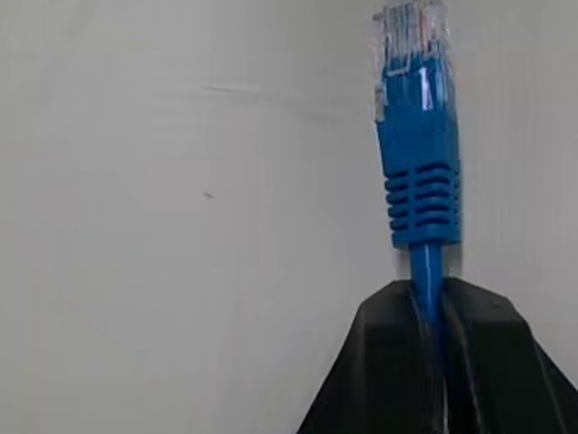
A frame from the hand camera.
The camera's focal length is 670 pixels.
Depth of the point at (448, 105) from the viewer? Give it in centimeters. Number only. 9.9
Let me know the depth of the point at (555, 234). Give it in centimeters. Number only. 10.1
Tell me the distance from the viewpoint to the point at (272, 277). Give it in centimeters. Number only. 10.7
Depth to the point at (438, 246), please. Give it in centimeters. Number only. 9.6
the point at (356, 177) further than 5.2 centimeters from cam
True or false? True.
Distance of the point at (551, 278) from the lens? Give it in centimeters. Number only. 9.8
From the camera, how far is the point at (555, 285)? Give it in centimeters. Number only. 9.8
